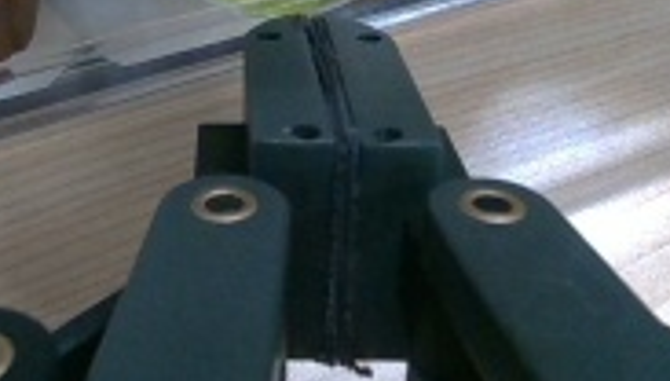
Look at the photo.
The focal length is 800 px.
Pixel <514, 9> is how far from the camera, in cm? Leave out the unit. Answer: 23.0
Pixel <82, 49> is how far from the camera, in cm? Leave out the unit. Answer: 11.6
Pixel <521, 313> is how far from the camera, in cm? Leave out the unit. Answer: 6.5
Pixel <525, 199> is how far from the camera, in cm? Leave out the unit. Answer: 8.2
